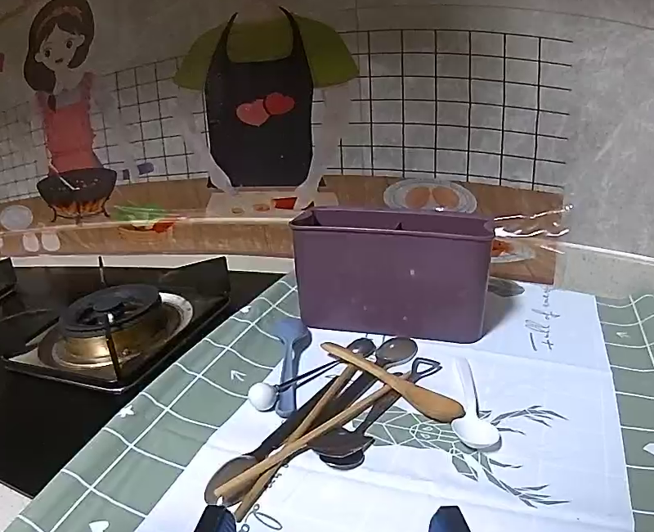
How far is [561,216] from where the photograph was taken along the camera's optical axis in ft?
1.888

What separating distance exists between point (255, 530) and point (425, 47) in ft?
1.798

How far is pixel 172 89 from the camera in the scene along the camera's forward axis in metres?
0.707

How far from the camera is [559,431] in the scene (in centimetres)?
33.2

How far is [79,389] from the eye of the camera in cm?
41.8

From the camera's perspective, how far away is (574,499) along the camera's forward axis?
0.877ft

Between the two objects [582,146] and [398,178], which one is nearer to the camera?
[582,146]

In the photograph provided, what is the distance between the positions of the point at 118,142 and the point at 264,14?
324 mm

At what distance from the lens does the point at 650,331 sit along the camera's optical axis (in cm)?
45.4

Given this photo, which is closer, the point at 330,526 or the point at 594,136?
the point at 330,526

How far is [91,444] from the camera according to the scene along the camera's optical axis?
12.70 inches

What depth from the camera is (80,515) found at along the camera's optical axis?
269 millimetres

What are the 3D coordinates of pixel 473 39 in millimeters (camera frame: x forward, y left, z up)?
(546, -169, 280)

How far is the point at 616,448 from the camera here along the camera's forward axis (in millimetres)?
309

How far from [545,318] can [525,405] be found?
17.0 cm

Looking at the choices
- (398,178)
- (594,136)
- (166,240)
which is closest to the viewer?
(594,136)

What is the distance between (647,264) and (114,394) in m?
0.609

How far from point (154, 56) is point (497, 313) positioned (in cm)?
60.5

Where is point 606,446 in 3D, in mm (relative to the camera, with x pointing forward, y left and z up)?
(312, -208, -122)

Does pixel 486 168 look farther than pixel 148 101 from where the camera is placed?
No

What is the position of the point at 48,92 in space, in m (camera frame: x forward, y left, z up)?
(0.787, 0.495, 0.347)

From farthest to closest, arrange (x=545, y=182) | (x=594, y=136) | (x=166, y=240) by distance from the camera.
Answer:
1. (x=166, y=240)
2. (x=545, y=182)
3. (x=594, y=136)

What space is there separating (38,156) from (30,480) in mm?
740
